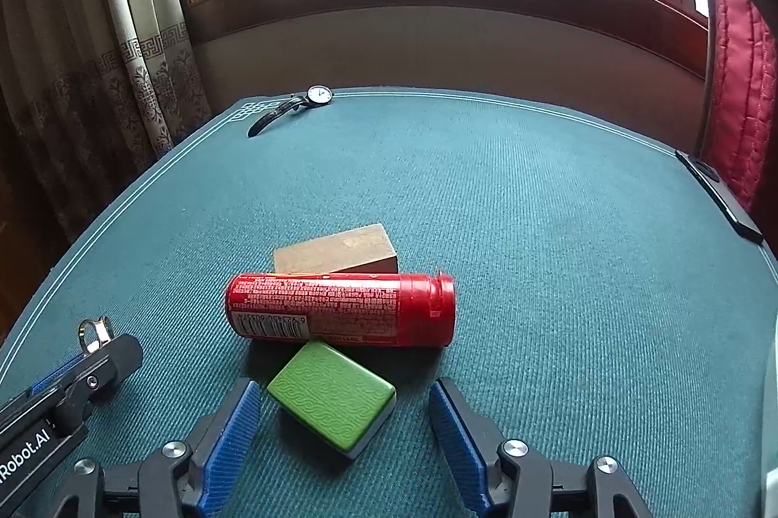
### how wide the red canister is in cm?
2.7

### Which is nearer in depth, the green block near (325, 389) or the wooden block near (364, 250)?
green block

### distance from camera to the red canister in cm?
12.0

